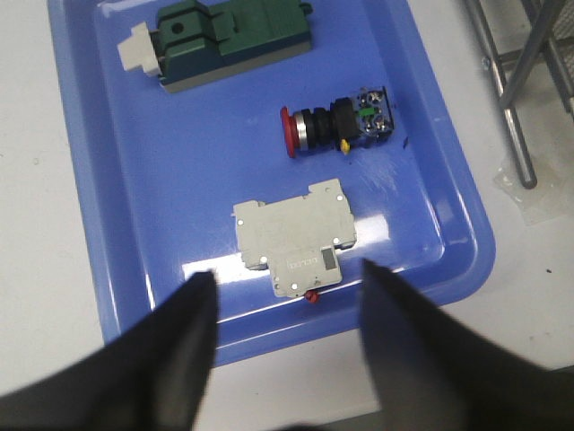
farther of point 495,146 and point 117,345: point 495,146
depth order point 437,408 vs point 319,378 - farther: point 319,378
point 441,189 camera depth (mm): 301
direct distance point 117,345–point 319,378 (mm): 249
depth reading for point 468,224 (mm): 284
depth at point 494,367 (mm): 71
